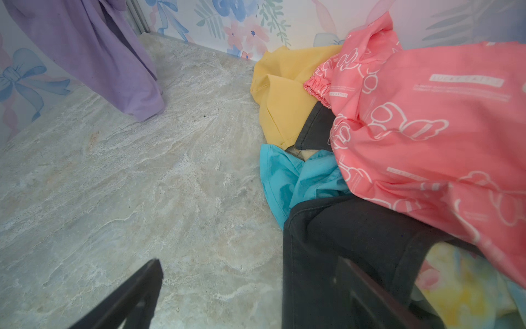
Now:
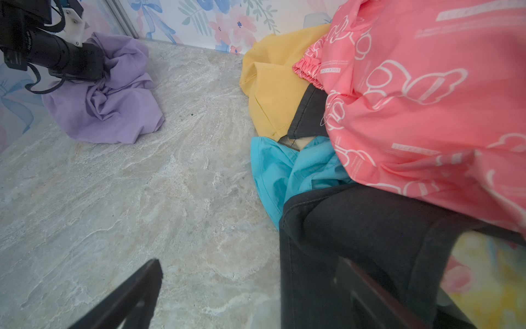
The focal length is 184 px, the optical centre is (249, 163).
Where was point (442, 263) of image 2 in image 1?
[418, 265]
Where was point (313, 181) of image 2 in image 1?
[317, 190]
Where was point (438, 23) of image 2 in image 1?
[430, 82]
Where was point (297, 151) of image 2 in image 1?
[303, 161]
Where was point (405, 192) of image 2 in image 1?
[394, 207]
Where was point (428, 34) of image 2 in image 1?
[423, 89]
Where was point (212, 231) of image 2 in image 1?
[223, 227]
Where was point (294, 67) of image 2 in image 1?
[305, 85]
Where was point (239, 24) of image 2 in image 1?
[253, 32]
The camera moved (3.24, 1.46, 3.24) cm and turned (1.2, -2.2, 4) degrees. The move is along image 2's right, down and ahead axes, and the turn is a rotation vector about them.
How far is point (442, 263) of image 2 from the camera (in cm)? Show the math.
In image 1: (418, 265)
Lens distortion: small, but non-square pixels can throw off triangulation
Depth by eye ≈ 11.8 cm
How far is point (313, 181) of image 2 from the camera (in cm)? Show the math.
In image 1: (317, 190)
Lens distortion: small
Corrected for the turn = (317, 190) rotated by (-1.2, 2.2, -4) degrees = (327, 189)
Shift in x = 327 − 313 = 14 px
Pixels from centre = 327 − 249 = 78 px
Depth = (focal length × move right − pixels from centre × move ahead) / shift = (184 × 3.24 − 78 × 3.24) / 14 = (596.16 − 252.72) / 14 = 343.44 / 14 = 24.5 cm
